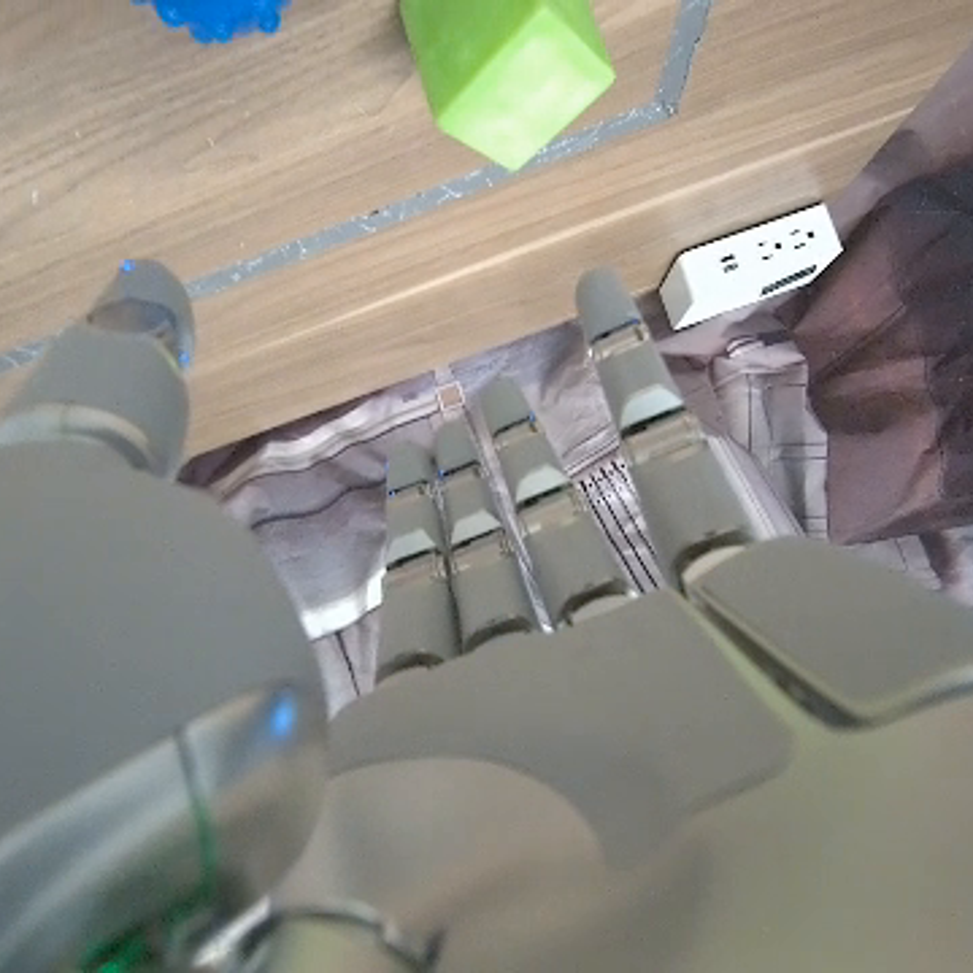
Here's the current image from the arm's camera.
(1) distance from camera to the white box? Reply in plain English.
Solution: About 53.8 centimeters.
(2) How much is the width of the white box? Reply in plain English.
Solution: Close to 6.9 centimeters.
